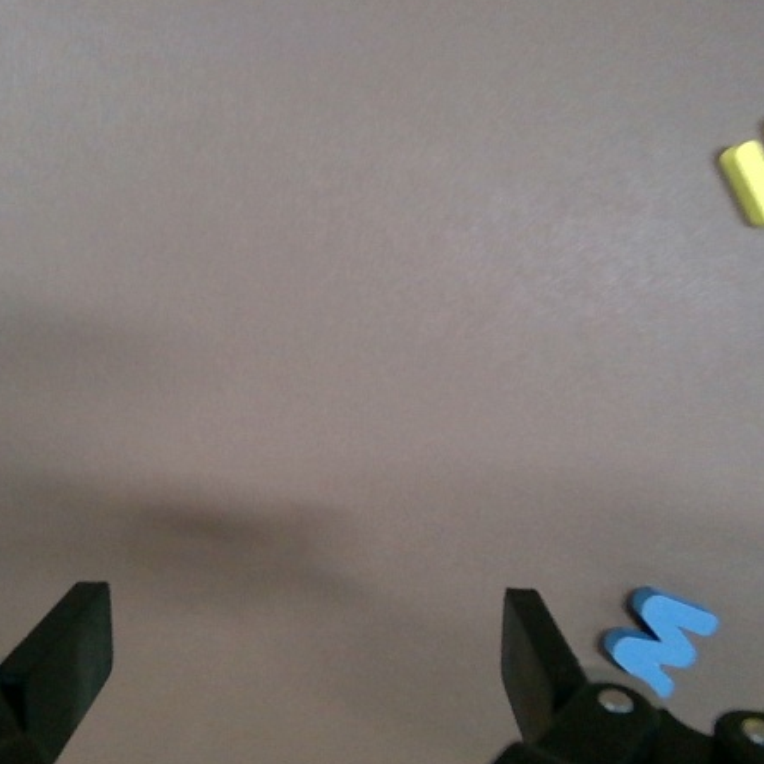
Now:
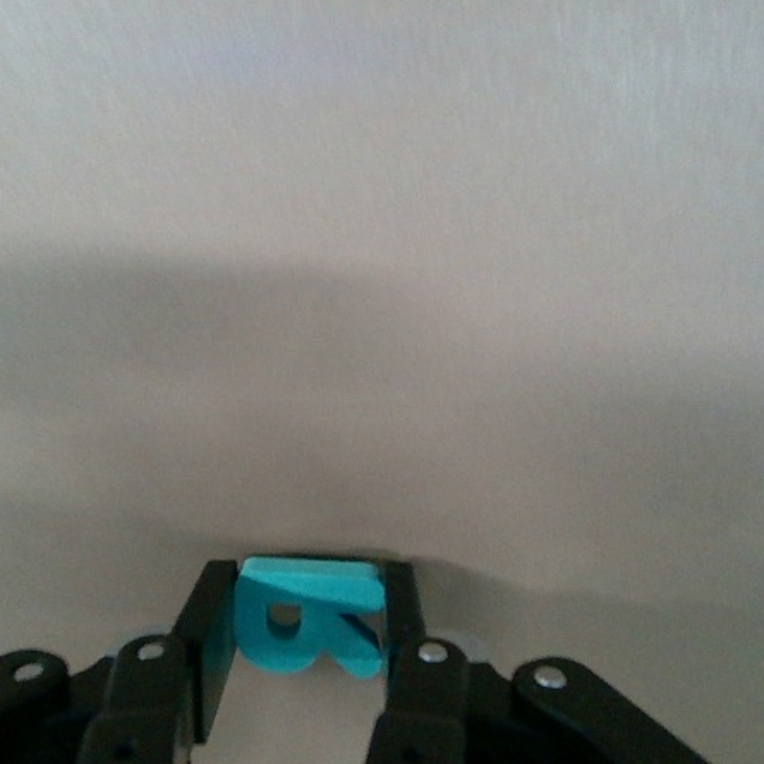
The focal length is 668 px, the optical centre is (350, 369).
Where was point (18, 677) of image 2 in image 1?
on the gripper
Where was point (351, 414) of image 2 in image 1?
[332, 701]
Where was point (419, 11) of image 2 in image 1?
[403, 490]
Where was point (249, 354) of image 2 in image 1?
[276, 663]
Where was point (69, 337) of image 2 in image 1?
[161, 645]
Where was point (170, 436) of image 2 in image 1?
[215, 710]
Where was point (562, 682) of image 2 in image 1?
on the gripper
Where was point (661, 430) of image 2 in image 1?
[507, 718]
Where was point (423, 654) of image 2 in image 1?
on the gripper
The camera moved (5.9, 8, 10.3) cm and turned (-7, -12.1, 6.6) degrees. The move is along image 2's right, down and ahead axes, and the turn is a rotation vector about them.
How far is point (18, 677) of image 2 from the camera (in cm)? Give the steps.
Same point in image 1: it moves with the camera, so can't triangulate
Depth by eye ≈ 10.7 cm
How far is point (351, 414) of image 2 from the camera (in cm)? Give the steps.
Same point in image 1: (332, 701)
Lens distortion: small
With the camera's turn undone = (332, 701) rotated by (7, 12.1, -6.6) degrees = (505, 602)
Parallax in y = 602 - 414 = 188 px
Pixels from centre = 602 - 369 = 233 px
Depth = (focal length * move down - pixels from centre * move ahead) / parallax = (668 * 8 - 233 * 10.3) / 188 = (5344 - 2399.9) / 188 = 2944.1 / 188 = 15.7 cm
